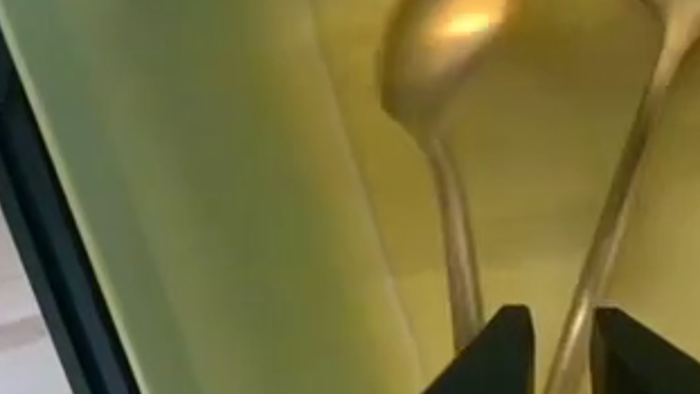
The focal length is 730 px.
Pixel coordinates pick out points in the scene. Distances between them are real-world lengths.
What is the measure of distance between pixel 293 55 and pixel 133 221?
0.053 m

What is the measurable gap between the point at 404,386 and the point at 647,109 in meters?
0.085

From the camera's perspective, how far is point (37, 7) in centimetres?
11.9

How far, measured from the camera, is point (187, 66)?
14.2cm

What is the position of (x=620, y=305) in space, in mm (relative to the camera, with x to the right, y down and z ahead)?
(56, 22, 143)

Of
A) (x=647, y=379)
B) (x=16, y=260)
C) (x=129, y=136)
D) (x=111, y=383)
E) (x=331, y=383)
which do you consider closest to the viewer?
(x=647, y=379)

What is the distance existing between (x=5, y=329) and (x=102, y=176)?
13.7cm

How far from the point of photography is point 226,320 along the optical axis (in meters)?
0.141

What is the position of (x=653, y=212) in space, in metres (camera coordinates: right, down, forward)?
(0.060, 0.003, 0.135)

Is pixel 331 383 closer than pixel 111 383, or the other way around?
pixel 331 383

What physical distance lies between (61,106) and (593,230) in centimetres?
9.7

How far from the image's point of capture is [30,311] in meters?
0.233

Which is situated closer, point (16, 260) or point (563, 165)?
point (563, 165)

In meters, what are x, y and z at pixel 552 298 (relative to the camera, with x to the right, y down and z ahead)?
(0.043, 0.022, 0.150)

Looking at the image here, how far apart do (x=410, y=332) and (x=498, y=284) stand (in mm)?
26

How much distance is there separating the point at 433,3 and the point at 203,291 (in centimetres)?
6.9

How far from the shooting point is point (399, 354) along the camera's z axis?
0.170 metres

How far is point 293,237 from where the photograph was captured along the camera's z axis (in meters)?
0.159

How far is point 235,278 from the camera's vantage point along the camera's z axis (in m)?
0.145

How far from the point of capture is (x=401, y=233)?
0.540 feet

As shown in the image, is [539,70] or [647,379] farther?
[539,70]

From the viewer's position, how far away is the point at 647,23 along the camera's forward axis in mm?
128

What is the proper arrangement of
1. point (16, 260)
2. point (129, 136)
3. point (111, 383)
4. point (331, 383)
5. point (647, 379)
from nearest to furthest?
1. point (647, 379)
2. point (129, 136)
3. point (331, 383)
4. point (111, 383)
5. point (16, 260)
